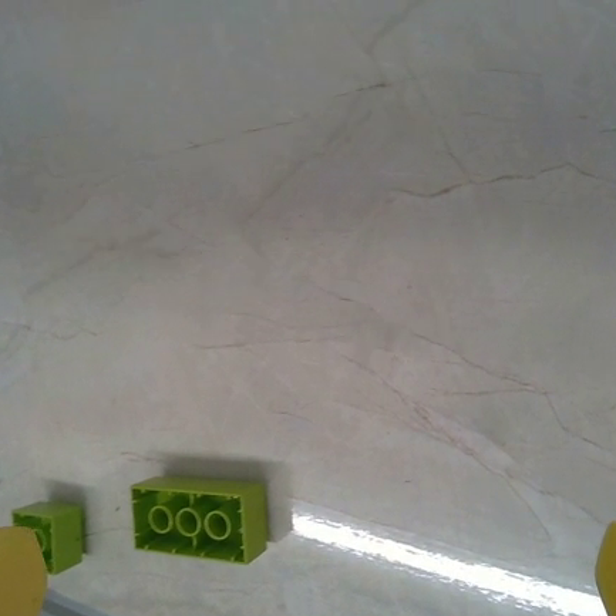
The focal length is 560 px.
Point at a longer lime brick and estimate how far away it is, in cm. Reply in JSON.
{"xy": [191, 518], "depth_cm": 26.5}
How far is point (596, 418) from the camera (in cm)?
20.7
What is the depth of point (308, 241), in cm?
25.1
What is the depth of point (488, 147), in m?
0.219
